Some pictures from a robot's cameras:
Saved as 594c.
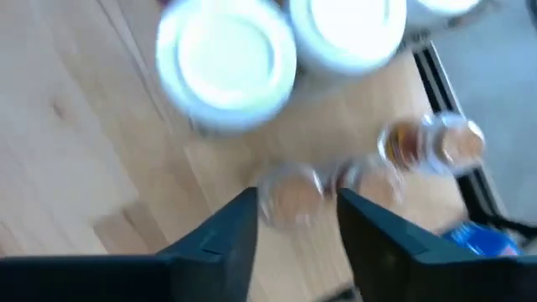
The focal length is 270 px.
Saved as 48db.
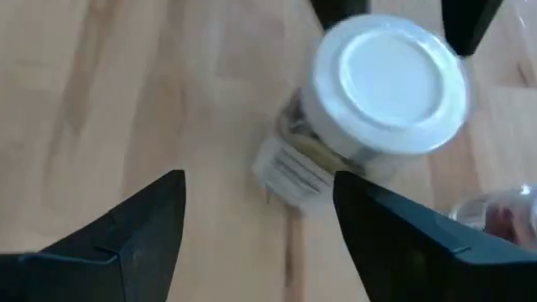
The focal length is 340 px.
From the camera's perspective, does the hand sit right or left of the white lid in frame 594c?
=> left
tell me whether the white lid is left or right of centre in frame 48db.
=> right
